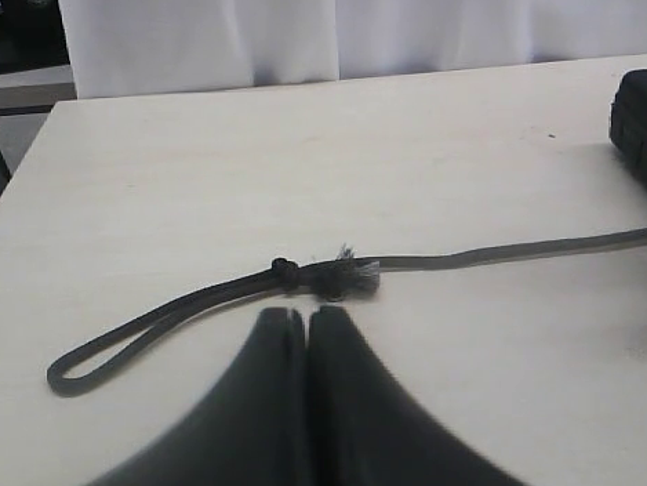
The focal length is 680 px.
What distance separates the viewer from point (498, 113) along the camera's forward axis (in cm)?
58.5

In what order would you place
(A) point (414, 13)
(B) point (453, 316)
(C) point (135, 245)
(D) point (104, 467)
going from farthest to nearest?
(A) point (414, 13), (C) point (135, 245), (B) point (453, 316), (D) point (104, 467)

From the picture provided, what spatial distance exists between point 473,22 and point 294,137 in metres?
0.221

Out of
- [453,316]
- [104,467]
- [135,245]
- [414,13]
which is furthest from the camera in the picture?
[414,13]

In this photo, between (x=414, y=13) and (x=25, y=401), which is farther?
(x=414, y=13)

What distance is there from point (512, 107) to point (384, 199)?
0.189 metres

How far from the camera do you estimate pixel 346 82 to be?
2.149 feet

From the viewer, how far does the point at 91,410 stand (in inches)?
13.27

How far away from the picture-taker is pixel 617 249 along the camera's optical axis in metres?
0.426

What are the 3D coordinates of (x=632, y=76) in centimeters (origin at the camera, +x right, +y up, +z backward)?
(21.6, 11.7, -47.9)

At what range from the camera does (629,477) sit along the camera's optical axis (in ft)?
0.980

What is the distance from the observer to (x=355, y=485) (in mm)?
65

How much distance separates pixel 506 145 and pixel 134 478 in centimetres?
50.9

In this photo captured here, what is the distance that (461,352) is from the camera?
0.360 metres

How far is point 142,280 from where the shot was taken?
41.7 cm

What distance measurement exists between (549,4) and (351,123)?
235 mm

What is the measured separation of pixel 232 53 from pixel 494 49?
255 mm

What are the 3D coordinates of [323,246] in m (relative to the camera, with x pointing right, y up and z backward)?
(0.000, -0.002, -0.438)

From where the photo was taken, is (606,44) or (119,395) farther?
(606,44)

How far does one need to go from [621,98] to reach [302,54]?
11.35 inches

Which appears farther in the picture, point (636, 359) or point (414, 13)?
point (414, 13)

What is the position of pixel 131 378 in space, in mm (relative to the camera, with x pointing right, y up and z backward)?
(-99, -70, -353)

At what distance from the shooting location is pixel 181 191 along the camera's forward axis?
50.1cm
